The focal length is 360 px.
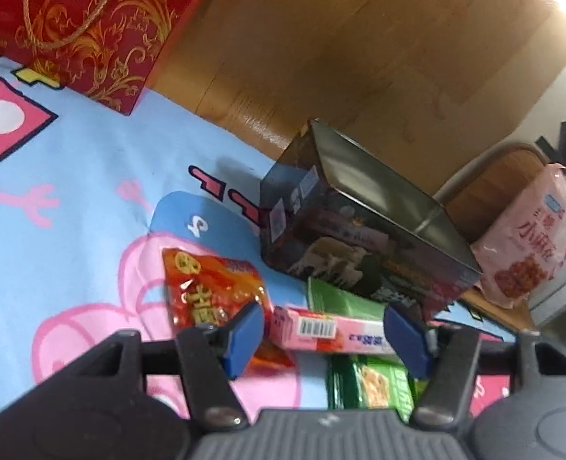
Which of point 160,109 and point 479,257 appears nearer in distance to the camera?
point 160,109

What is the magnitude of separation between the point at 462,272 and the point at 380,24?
11.19 inches

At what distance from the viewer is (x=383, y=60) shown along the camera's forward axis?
1.228ft

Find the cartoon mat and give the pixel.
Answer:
(33, 233)

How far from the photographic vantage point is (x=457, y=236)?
35.3 centimetres

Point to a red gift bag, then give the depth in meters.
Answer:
(100, 3), 0.215 meters

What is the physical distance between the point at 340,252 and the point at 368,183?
0.065 metres

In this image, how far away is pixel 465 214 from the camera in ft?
1.704

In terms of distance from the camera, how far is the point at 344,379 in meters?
0.228

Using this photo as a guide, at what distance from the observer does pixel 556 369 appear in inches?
2.60

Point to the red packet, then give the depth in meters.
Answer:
(210,290), 0.216 meters

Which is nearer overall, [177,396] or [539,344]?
[539,344]

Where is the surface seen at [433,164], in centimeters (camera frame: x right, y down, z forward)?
(21.5, -9.5, 47.5)

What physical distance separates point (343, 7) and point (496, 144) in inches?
11.98

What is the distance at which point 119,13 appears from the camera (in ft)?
0.776

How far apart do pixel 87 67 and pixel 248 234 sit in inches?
8.46

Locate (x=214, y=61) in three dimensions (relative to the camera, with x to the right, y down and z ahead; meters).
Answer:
(-0.085, -0.196, 0.381)

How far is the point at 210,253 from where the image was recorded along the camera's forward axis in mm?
252

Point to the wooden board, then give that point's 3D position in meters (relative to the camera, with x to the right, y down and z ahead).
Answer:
(368, 17), at (0.089, -0.238, 0.340)

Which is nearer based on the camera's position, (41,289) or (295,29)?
(41,289)

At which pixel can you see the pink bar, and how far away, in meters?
(330,331), 0.216 meters

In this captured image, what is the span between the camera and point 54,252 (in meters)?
0.175
